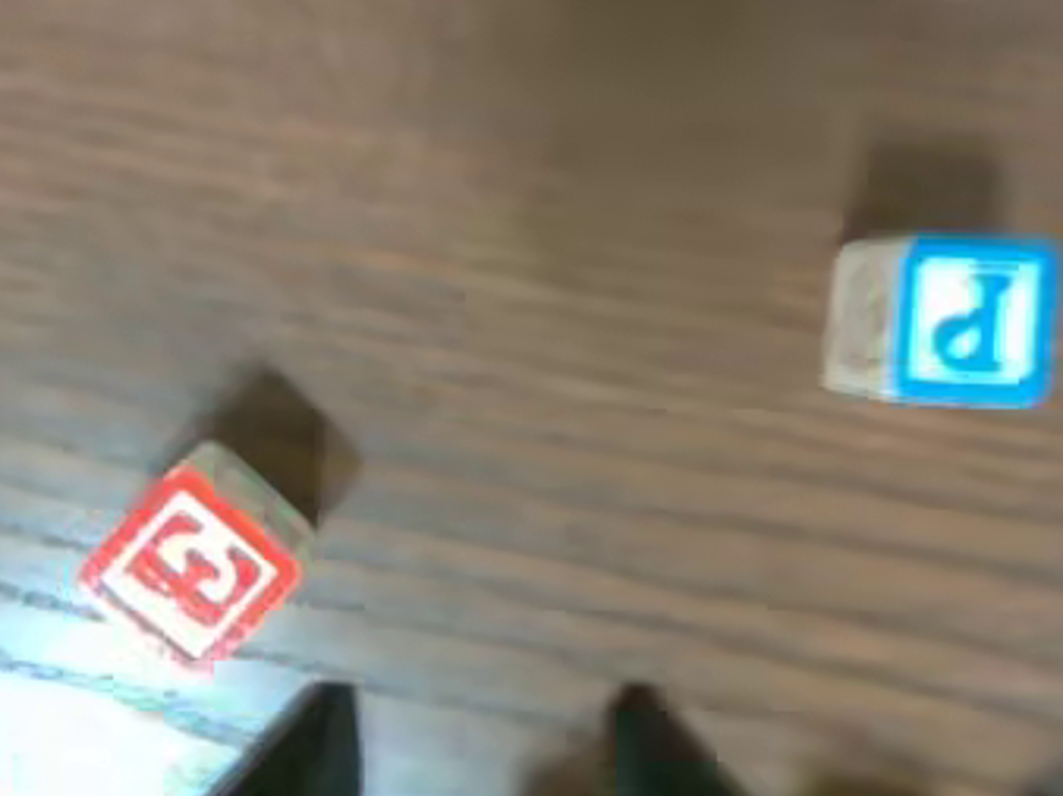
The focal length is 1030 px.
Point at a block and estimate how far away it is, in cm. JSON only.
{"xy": [945, 297], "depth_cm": 18.4}
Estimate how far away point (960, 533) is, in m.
0.222
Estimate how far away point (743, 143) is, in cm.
21.2
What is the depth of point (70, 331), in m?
0.206
